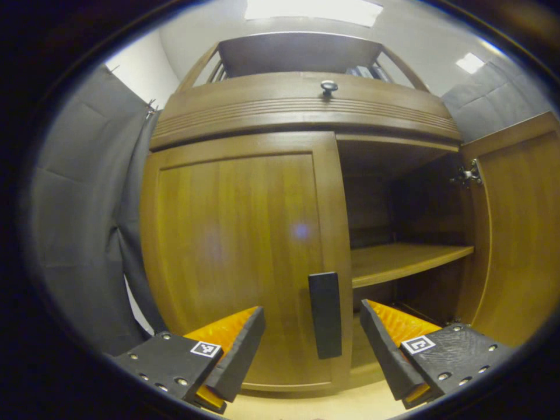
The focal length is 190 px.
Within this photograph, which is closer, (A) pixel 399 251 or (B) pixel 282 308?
(B) pixel 282 308

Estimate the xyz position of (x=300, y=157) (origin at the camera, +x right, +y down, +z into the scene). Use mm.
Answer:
(22, -70, 208)

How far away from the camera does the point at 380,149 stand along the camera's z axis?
0.833 feet

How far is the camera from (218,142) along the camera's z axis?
20.9 centimetres

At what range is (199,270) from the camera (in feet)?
0.66

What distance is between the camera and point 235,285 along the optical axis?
0.20 meters

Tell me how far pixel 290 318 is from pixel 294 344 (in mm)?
54

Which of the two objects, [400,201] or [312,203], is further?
[400,201]

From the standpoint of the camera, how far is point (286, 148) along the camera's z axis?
209mm

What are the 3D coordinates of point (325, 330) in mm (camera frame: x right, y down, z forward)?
(47, 159, 170)

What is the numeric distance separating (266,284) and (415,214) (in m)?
0.47

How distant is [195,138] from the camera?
0.704ft

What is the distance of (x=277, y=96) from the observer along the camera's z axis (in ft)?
0.74

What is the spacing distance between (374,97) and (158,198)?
0.36 m

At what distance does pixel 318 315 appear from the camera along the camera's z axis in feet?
0.56

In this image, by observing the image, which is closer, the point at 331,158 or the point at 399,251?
the point at 331,158

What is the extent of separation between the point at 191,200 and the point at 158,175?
0.220ft
